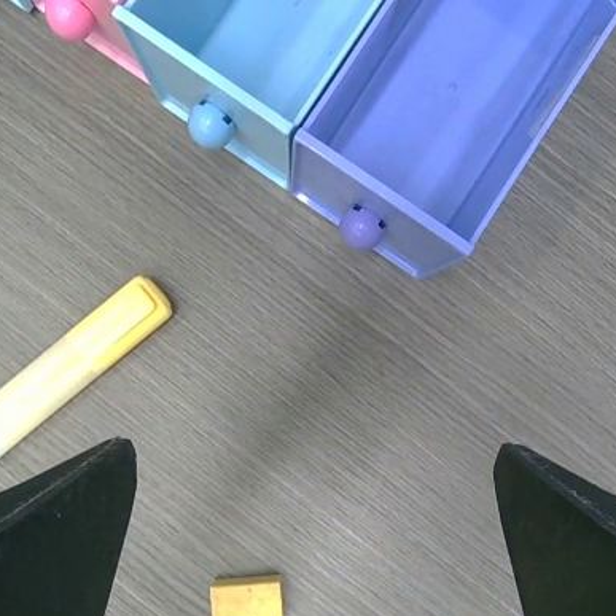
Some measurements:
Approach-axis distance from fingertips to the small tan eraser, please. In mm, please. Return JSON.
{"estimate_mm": 21}
